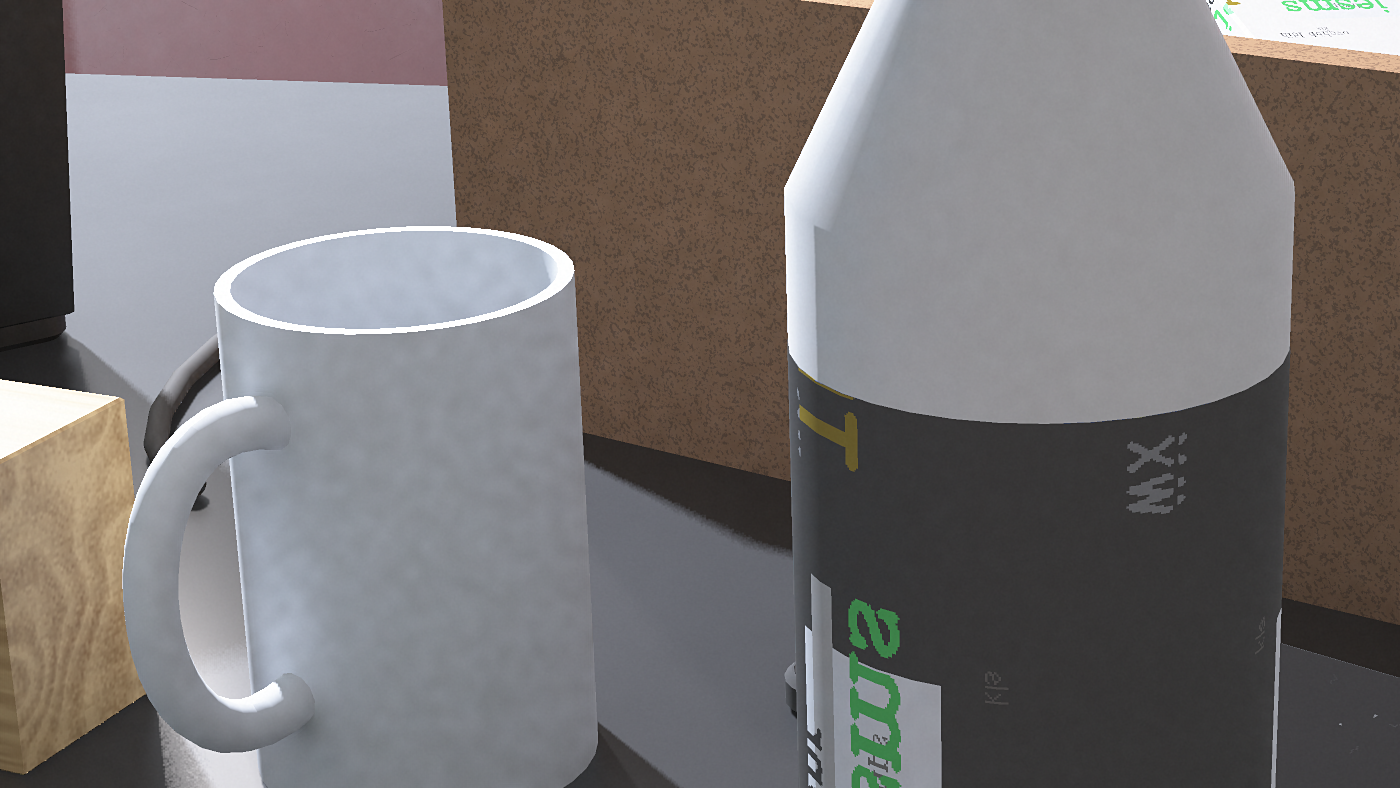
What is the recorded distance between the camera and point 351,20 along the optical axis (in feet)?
13.520

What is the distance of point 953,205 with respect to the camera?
37.5 centimetres

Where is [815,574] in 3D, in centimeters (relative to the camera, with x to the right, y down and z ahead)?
(1.6, 2.5, 40.8)

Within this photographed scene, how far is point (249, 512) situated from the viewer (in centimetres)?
55.6

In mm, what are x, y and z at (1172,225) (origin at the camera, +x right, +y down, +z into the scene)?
(60, -21, 374)

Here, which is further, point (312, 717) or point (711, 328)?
point (711, 328)

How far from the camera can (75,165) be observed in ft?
3.386

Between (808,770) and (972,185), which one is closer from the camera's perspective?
(972,185)

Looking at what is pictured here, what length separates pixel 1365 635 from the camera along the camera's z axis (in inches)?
24.73

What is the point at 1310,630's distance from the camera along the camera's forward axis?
0.631 metres

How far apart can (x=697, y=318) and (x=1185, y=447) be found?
1.148 ft

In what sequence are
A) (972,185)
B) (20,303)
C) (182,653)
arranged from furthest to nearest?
(20,303) > (182,653) > (972,185)

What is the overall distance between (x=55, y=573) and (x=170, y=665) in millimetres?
70

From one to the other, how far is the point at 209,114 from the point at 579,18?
40.3 centimetres

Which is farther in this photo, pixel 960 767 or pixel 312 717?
pixel 312 717

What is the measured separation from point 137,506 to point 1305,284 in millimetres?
252

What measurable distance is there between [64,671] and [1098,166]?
296 millimetres

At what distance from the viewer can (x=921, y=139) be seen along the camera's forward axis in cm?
37.9

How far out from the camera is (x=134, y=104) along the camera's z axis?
3.654 ft

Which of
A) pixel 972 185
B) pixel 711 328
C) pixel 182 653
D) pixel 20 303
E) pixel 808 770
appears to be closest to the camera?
pixel 972 185

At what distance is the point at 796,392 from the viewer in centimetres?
40.6

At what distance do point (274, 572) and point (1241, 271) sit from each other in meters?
0.233

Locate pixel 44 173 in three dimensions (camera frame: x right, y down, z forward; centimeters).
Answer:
(-18.2, -6.1, 82.1)
